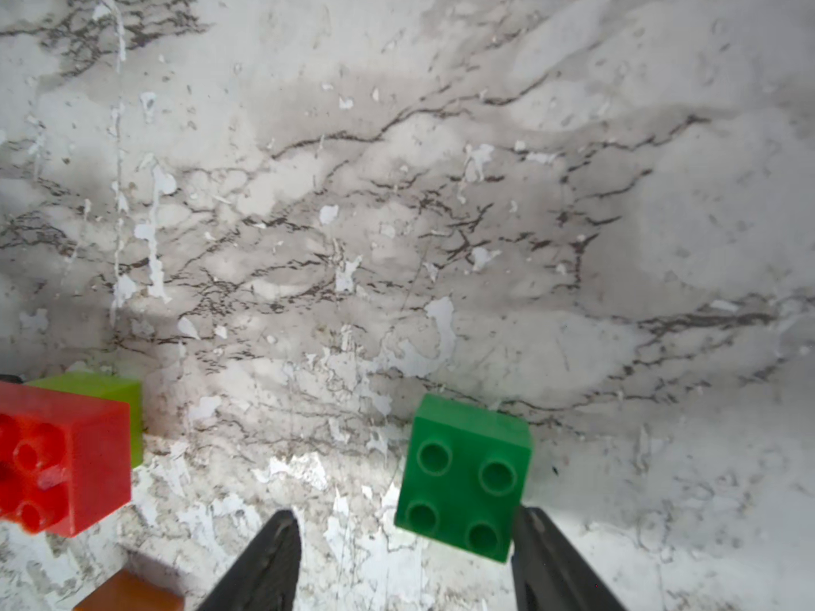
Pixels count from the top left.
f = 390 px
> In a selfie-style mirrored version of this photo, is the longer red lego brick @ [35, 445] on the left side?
No
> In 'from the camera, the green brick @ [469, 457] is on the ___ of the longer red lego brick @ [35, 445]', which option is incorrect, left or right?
Left
